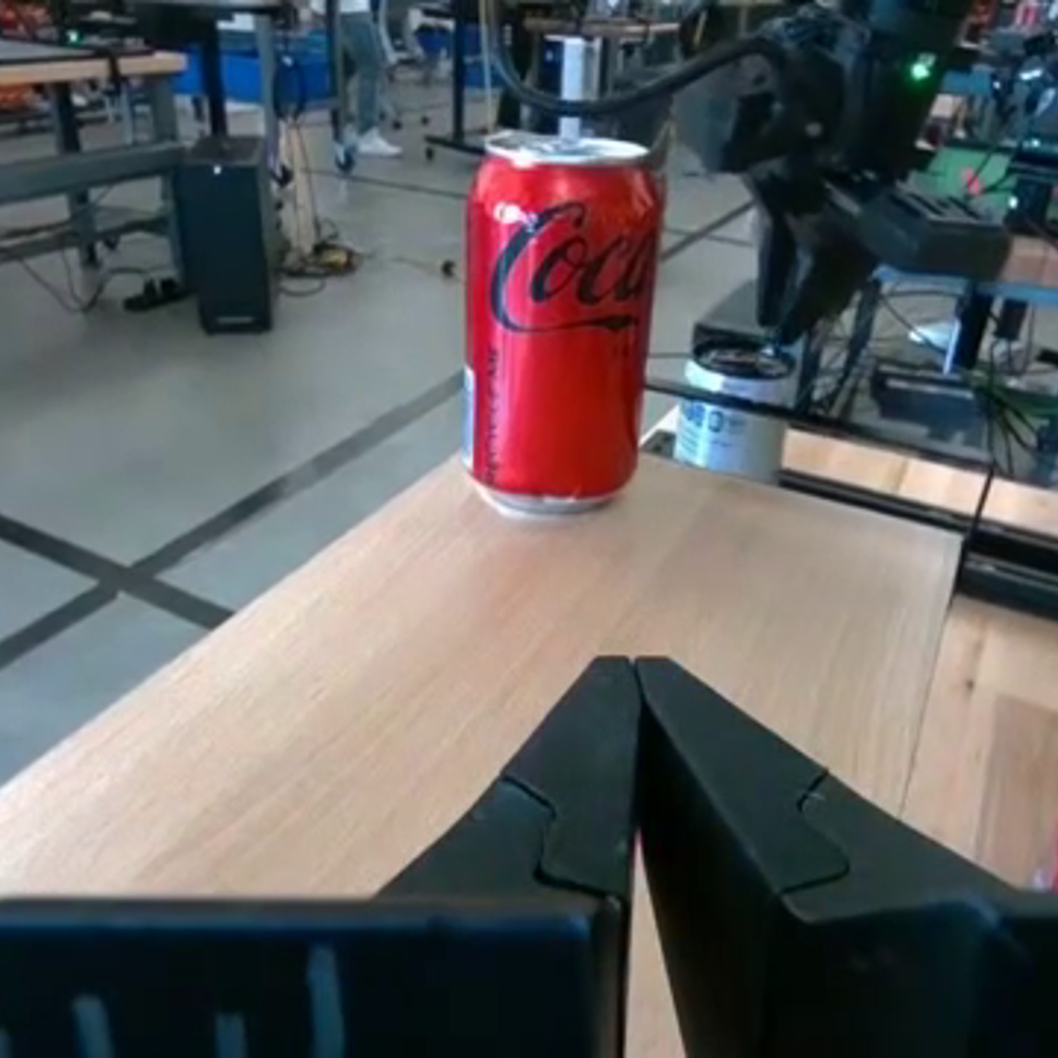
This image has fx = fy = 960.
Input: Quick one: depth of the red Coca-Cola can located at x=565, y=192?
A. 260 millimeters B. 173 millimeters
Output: A
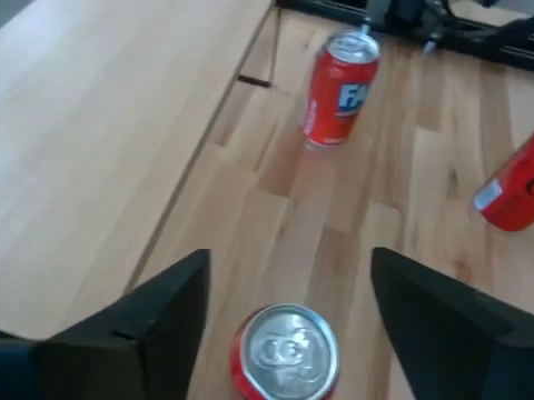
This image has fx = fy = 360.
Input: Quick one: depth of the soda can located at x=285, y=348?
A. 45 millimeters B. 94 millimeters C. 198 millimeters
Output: C
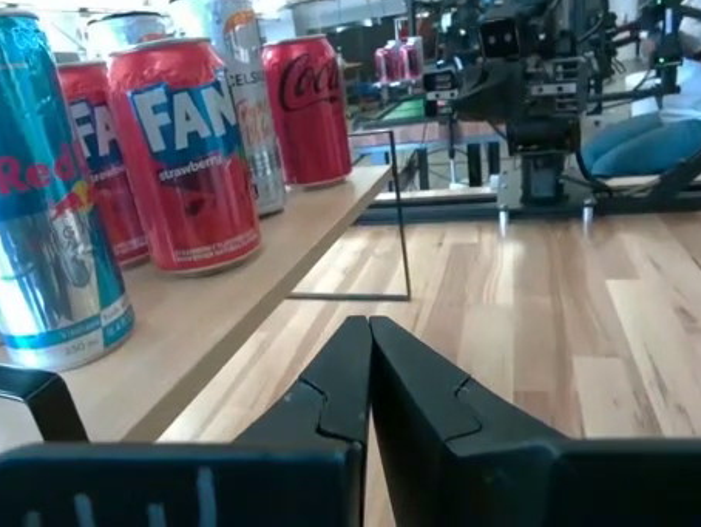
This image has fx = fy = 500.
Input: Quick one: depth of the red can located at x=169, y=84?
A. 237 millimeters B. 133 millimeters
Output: A
